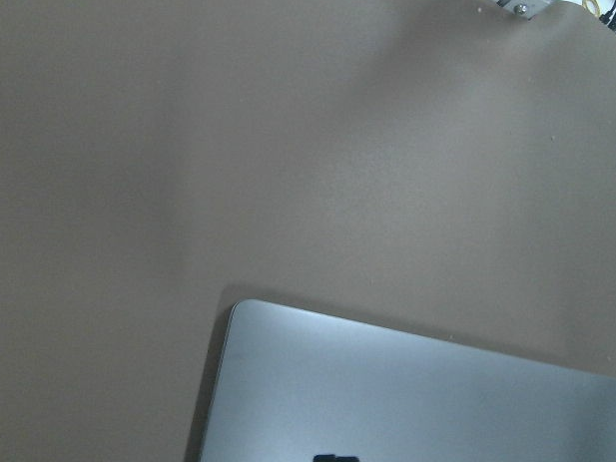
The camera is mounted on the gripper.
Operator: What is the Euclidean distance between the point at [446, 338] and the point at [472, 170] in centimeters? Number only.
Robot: 12.4
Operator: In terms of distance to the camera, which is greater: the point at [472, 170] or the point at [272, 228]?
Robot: point at [472, 170]
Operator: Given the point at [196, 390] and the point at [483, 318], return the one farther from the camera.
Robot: point at [483, 318]
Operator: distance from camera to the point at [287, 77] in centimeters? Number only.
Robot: 30.4
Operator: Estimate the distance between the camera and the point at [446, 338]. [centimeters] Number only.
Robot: 31.4
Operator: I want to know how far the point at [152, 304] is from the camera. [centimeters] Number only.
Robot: 25.6
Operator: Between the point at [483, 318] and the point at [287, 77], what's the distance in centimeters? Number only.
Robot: 21.3
